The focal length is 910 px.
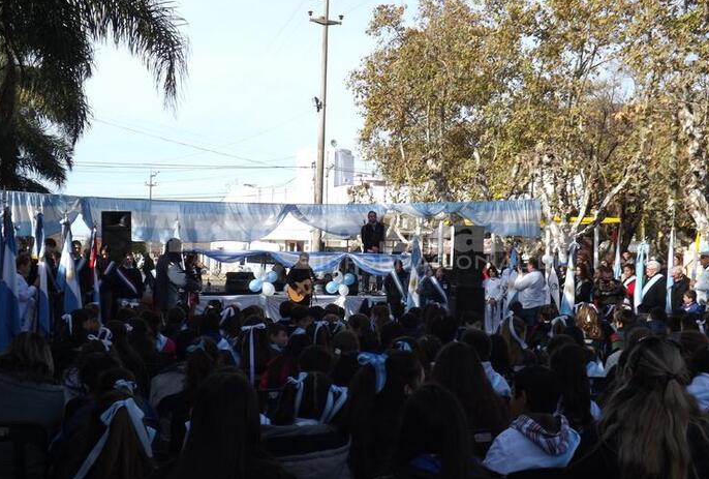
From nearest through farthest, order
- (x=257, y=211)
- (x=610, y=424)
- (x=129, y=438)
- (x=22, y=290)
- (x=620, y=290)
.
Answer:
(x=610, y=424) < (x=129, y=438) < (x=22, y=290) < (x=620, y=290) < (x=257, y=211)

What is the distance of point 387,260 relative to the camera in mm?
18247

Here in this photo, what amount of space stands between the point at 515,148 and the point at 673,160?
21.6 feet

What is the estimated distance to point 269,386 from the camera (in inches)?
278

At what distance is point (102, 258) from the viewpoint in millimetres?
15413

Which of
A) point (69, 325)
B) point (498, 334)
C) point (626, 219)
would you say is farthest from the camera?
point (626, 219)

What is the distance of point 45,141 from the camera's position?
2580 centimetres

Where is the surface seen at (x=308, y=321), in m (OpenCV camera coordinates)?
(-0.48, 0.85, 9.47)

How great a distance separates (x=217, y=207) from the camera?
58.4ft

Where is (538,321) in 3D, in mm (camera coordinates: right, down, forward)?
(2794, 1237, 13750)

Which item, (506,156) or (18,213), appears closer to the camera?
(18,213)

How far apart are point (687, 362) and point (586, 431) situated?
9.63 feet

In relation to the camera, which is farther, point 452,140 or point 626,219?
point 626,219

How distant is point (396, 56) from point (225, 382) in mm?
30837

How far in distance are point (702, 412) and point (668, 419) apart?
1.39 ft

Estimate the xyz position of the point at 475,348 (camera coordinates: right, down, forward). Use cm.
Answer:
(83, 74, 622)

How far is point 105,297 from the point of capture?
1486 centimetres

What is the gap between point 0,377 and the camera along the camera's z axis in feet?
17.9

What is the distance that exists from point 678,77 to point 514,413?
670 inches

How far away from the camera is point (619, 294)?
590 inches

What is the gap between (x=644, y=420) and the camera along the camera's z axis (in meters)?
3.26

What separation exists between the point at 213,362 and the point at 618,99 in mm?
34970

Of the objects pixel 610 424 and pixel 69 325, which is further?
pixel 69 325
